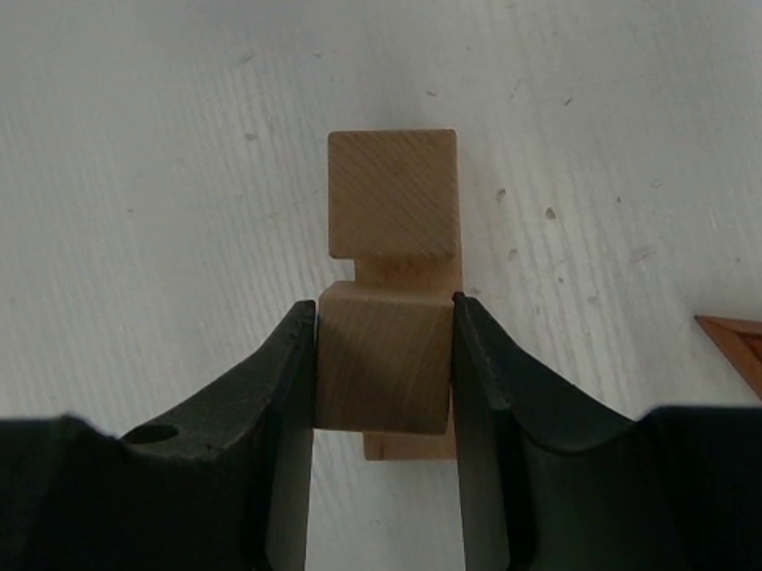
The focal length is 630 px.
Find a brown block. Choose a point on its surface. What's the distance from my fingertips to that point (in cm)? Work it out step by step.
Where the fingertips would meet: at (389, 297), depth ≈ 14.9 cm
Brown block: at (384, 338), depth ≈ 14.2 cm
Forward = object depth - fingertip depth = 14.2 - 14.9 = -0.7 cm
Right of the fingertips ≈ -0.1 cm
Down from the fingertips ≈ 0.8 cm
Total distance = √(forward² + right² + down²) = √((-0.7)² + (-0.1)² + 0.8²) = 1.1 cm
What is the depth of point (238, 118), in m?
0.191
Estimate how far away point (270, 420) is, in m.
0.079
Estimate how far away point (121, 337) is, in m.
0.194
